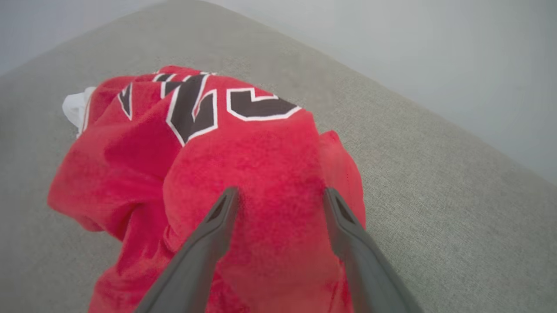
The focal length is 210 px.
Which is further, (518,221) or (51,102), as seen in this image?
(51,102)

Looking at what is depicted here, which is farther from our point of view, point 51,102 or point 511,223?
point 51,102

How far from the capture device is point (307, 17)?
1.434 feet

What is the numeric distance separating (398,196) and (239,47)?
0.28 meters

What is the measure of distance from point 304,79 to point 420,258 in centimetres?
22.6

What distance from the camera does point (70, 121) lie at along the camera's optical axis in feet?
0.80

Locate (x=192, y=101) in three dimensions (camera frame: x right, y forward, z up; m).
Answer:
(-0.054, 0.135, 0.034)

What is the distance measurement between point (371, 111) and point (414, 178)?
9.0 centimetres

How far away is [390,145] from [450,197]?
0.07 m

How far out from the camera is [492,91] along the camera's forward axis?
31.0 cm

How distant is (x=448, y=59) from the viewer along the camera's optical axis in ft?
1.06

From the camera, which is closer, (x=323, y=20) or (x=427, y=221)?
(x=427, y=221)

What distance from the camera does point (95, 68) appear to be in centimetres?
29.4

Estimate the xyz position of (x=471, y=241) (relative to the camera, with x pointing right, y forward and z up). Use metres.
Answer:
(0.158, 0.170, -0.070)

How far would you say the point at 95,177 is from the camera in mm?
132

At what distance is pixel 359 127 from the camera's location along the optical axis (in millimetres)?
233

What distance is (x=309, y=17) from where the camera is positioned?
433 mm
